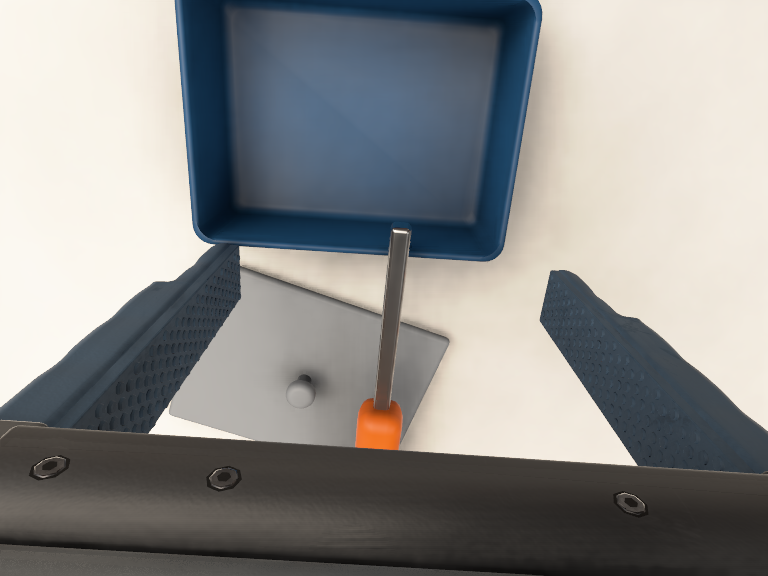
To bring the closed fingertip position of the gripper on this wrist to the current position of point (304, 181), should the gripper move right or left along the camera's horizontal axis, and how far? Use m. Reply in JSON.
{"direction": "left", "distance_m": 0.043}

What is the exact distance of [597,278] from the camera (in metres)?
0.265

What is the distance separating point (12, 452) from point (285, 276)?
196 millimetres

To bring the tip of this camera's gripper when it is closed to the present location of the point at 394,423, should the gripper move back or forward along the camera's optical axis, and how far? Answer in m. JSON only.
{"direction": "forward", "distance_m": 0.024}

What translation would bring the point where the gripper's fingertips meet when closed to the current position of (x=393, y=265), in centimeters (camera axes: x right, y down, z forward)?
(-0.1, -0.7, -1.4)

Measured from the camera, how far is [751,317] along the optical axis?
274 millimetres

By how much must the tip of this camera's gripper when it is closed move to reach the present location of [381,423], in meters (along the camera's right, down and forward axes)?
(-0.005, 0.066, 0.023)

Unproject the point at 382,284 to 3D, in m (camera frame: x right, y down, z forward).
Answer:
(-0.001, -0.002, 0.266)

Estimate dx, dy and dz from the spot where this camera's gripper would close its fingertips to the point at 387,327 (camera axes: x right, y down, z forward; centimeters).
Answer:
(-0.3, 1.9, 0.2)

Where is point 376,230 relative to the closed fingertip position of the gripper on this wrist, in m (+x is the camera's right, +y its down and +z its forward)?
(-0.008, -0.025, 0.024)

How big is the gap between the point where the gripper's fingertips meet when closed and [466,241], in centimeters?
4.3

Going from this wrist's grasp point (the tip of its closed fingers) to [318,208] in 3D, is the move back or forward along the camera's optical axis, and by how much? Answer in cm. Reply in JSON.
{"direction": "forward", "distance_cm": 3.9}

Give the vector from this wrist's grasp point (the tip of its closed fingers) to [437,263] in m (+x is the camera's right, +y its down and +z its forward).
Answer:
(0.024, -0.011, 0.053)

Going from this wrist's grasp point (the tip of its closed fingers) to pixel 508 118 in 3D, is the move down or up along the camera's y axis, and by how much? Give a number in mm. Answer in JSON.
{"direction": "up", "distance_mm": 68}

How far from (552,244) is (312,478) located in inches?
8.55

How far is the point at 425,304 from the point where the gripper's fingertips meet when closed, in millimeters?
66

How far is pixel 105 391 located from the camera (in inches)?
4.10

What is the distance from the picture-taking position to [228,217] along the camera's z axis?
0.234 meters

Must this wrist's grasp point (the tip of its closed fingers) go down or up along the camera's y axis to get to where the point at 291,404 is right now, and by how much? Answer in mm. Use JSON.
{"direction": "down", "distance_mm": 65}

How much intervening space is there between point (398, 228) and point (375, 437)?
0.342 ft
